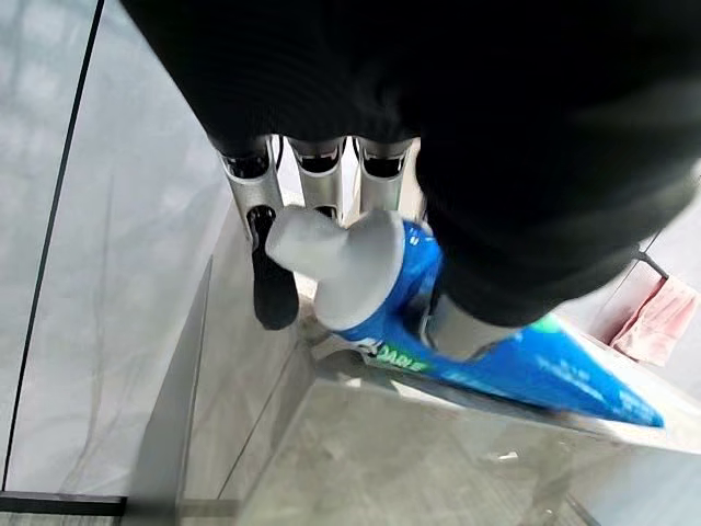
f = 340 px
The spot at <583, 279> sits 6.5 cm from the camera.
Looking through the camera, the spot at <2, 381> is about 51.4 cm away.
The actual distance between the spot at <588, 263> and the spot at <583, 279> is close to 0.5 cm.
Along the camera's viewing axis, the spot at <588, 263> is 6.1 cm out.
